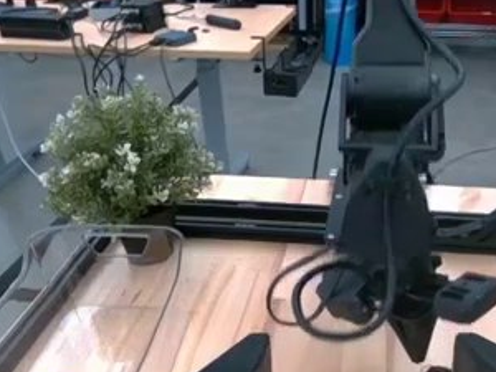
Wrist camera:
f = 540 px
1. Considering only horizontal position, should the potted plant located at (134, 169) be moved right or left to be centred in the frame?
right
2. Estimate the width of the potted plant located at (134, 169): is it below 10 cm?
no
